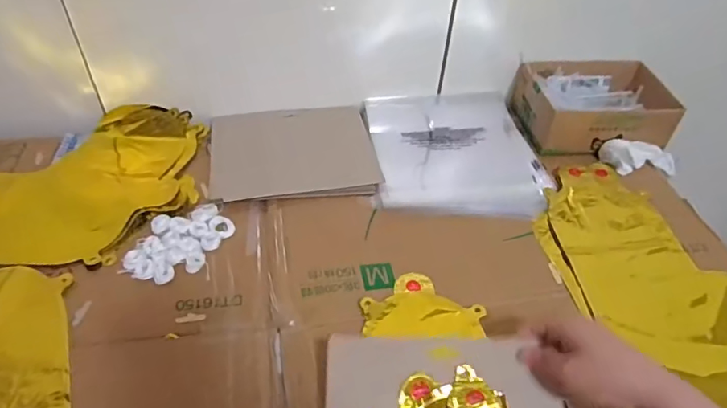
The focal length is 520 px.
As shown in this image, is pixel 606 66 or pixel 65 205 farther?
pixel 606 66

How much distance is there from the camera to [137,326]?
487 mm

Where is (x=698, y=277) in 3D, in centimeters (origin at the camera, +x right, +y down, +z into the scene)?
(36.4, 8.0, 56.7)

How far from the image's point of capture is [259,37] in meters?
0.681

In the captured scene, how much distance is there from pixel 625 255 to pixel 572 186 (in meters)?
0.107

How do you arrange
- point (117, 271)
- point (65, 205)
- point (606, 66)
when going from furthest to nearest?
1. point (606, 66)
2. point (65, 205)
3. point (117, 271)

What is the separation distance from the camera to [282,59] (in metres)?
0.701

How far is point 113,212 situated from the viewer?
58.5cm

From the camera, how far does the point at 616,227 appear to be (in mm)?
610

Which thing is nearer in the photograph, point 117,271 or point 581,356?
point 581,356

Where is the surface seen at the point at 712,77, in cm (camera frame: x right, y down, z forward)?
(75.2, -27.2, 112.2)

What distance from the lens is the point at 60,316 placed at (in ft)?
1.601

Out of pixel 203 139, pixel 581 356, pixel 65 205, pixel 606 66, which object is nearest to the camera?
pixel 581 356

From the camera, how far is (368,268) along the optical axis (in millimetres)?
552

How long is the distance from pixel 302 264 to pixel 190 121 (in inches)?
11.07

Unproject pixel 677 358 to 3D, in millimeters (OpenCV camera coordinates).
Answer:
(293, 144, 487)

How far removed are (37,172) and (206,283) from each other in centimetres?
28.3

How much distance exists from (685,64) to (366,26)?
85.5 cm

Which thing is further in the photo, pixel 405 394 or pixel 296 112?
pixel 296 112

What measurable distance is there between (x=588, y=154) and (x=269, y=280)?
1.501 ft

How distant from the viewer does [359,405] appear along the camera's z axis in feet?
1.384

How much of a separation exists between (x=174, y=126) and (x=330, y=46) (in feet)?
0.766

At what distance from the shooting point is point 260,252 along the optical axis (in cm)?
55.8
